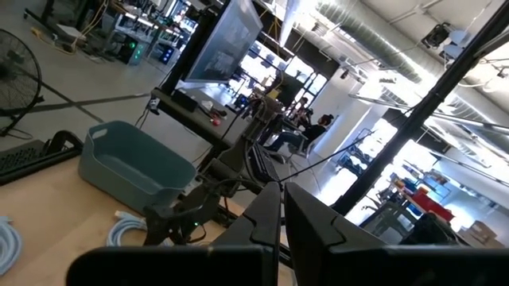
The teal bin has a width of 10 inches.
